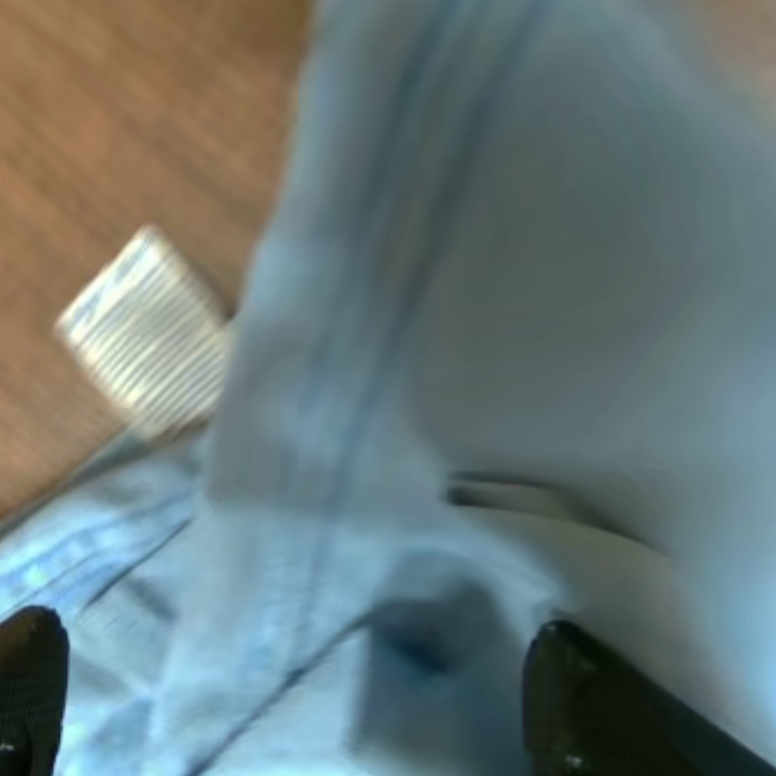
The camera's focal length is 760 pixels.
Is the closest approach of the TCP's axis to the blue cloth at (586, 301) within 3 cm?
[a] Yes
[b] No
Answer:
b
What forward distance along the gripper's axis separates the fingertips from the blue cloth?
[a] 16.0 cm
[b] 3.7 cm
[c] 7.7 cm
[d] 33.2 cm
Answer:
b
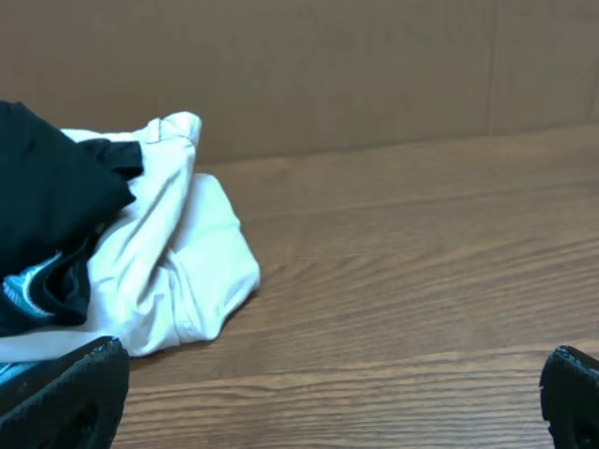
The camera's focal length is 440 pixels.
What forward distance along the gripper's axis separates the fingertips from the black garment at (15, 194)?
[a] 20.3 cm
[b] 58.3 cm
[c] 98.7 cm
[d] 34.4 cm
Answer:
a
